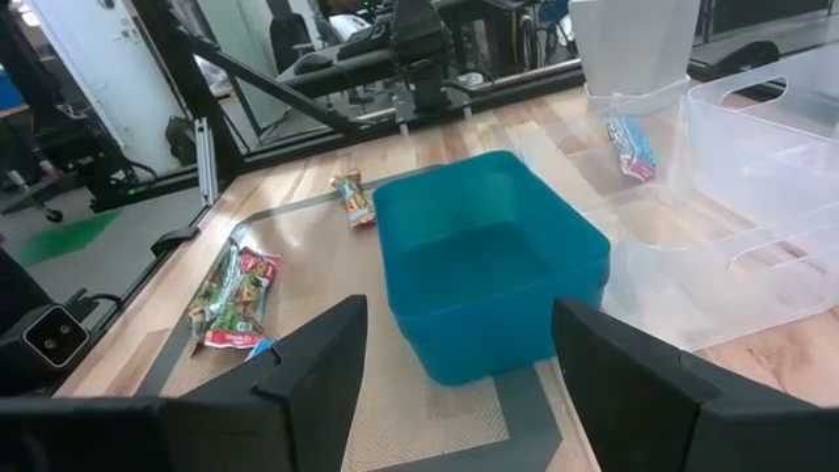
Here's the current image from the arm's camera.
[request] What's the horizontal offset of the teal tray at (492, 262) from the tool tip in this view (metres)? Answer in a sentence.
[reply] The side-to-side move that centers the gripper on the teal tray at (492, 262) is 0.049 m right.
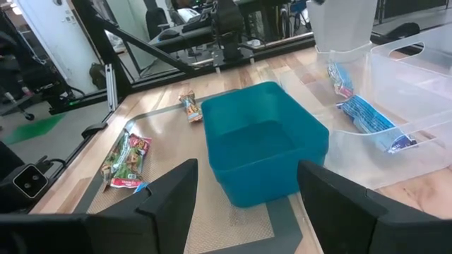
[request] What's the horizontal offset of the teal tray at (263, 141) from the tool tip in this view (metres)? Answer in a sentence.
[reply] The side-to-side move that centers the gripper on the teal tray at (263, 141) is 0.046 m right.
